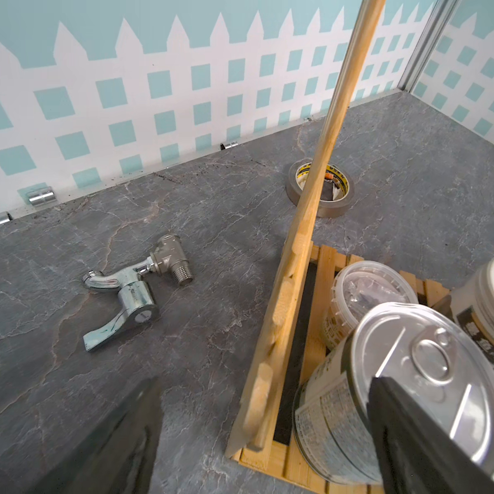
Which way is the chrome tap fitting located at <132, 291> from the gripper, left or right?
=> left
Along the tool's pointing axis, how far past the tip is the silver tin located at <418, 367>? A rough figure will do.
=> 3 centimeters
Please estimate how far the chrome tap fitting located at <132, 291> lies ahead of the gripper tips along its pointing axis. A rough figure will do.
=> 14 centimeters
Sideways move to line up with the silver tin located at <418, 367>, please. A rough figure will do.
=> right 8 centimeters
